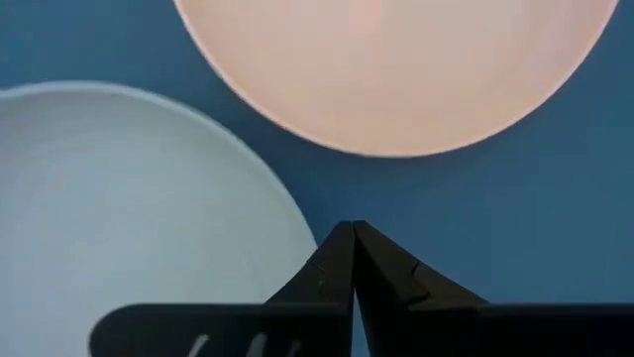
In this picture, how far from the camera is the cream plate @ x=396, y=59? In centimeters, please.
14.4
Distance between point x=268, y=241 and the cream plate @ x=396, y=59 please
In centimeters, please.
10.3
If I drew a straight line from point x=357, y=57 to the pale grey plate @ x=120, y=198, how long would it be? In centimeters, please.
12.6
Now find how far point x=184, y=214 is from point x=110, y=62. In centimeters, please.
7.7
Say whether point x=70, y=71 is located less than 5.8 cm from the camera that shot this. (yes/no)
No.
